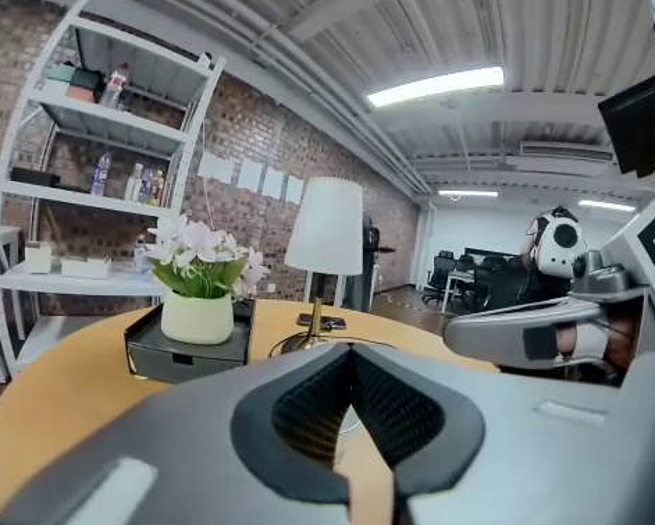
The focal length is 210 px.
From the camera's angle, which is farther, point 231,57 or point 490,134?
point 490,134

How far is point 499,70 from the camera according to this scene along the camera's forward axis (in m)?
0.800

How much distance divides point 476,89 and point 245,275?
289.9cm

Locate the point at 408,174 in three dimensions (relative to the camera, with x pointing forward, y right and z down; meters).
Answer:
(3.625, 1.541, -1.677)

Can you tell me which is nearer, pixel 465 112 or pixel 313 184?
pixel 313 184

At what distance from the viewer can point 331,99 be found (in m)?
1.858

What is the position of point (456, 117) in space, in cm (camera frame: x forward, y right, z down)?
(180.9, 147.1, -164.8)

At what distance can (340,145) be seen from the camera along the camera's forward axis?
2.628 m

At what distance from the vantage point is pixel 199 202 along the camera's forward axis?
61.78 inches

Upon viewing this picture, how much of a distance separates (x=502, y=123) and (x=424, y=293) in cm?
410.3

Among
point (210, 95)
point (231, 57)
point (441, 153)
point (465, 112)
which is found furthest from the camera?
point (441, 153)

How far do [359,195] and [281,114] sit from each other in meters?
2.155

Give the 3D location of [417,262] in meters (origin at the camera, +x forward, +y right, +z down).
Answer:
(5.336, 2.422, 0.029)

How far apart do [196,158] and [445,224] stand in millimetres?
5273

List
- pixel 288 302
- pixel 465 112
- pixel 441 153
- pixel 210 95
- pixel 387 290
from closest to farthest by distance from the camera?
pixel 288 302
pixel 210 95
pixel 465 112
pixel 441 153
pixel 387 290

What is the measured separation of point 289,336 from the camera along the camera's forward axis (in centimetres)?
54.4

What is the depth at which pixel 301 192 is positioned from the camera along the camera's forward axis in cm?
234.0

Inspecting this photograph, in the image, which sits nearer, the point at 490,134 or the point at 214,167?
the point at 214,167

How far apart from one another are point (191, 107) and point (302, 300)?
232.8 cm

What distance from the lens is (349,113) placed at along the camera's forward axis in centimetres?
209.7

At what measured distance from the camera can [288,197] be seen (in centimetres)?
222.3

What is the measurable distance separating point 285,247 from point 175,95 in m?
1.747

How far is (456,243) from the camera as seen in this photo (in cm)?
464.0
